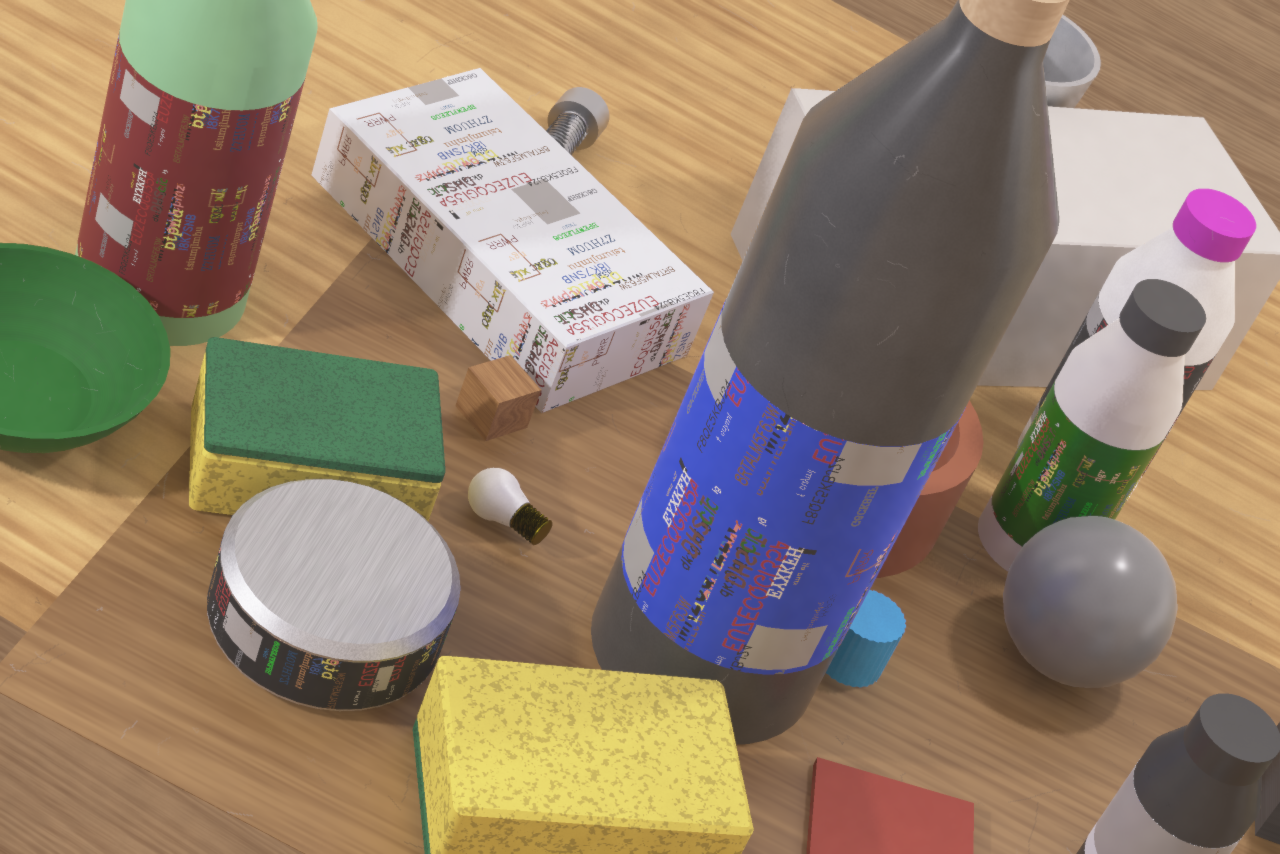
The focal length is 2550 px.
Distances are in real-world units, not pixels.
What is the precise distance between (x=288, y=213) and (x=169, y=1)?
7.17 inches

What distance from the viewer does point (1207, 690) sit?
1026mm

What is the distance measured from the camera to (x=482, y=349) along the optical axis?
1041 millimetres

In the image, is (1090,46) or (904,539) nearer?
(904,539)

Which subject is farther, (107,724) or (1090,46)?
(1090,46)

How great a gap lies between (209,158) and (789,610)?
0.27 m

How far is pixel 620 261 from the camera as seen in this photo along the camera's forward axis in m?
1.05

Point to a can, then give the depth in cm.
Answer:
(332, 594), 87.4 cm

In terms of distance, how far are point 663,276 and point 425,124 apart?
123mm

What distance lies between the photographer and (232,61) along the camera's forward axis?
2.958 ft

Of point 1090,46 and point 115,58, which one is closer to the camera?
point 115,58

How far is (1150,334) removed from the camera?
96.5cm

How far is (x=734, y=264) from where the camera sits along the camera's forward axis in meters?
1.14

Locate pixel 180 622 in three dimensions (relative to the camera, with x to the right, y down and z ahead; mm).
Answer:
(-161, 68, 892)

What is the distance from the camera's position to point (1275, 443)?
1.16 m

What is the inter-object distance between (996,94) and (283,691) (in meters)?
0.32

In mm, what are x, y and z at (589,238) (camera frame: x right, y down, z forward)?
(-21, -78, 1055)

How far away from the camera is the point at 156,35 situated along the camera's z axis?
2.956ft
